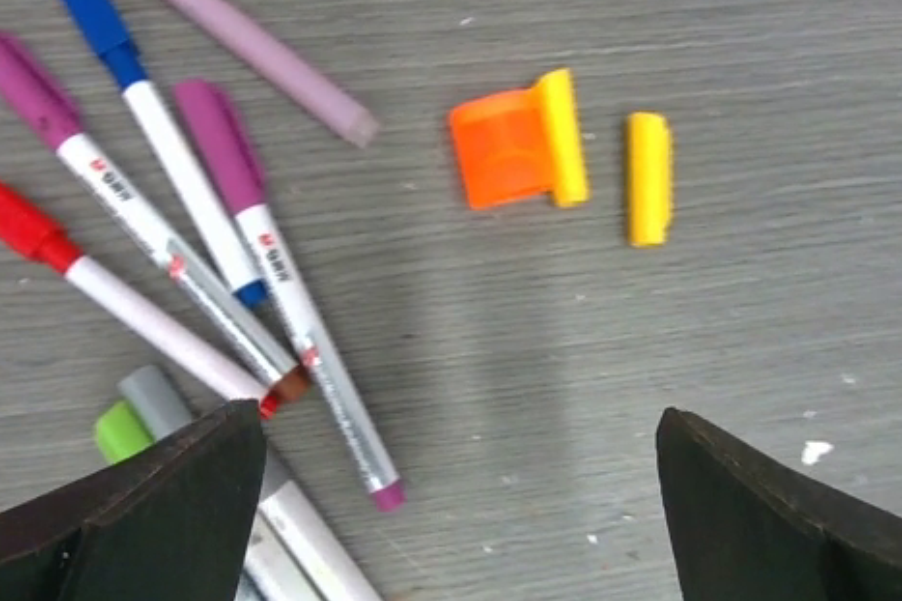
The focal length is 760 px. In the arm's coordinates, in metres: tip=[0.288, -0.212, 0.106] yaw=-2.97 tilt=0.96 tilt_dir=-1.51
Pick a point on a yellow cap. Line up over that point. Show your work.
Yellow cap: pixel (651, 151)
Where the gripper would land: (418, 409)
Gap right in the picture ≈ 0.071 m
Gap up in the picture ≈ 0.082 m
Picture right, in the arm's axes = (cos(yaw), sin(yaw)) = (cos(-2.97), sin(-2.97)) = (-0.985, -0.171)
Picture up, in the arm's axes = (-sin(yaw), cos(yaw)) = (0.171, -0.985)
Move = gap right · picture right + gap up · picture up = 0.071 · (-0.985, -0.171) + 0.082 · (0.171, -0.985) = (-0.056, -0.093) m
Goal = tip + move = (0.288, -0.212) + (-0.056, -0.093) = (0.232, -0.305) m
Length of the move = √((-0.056)² + (-0.093)²) = 0.109 m
Already lined up (within 0.02 m)? 0.109 ≥ 0.02, so no
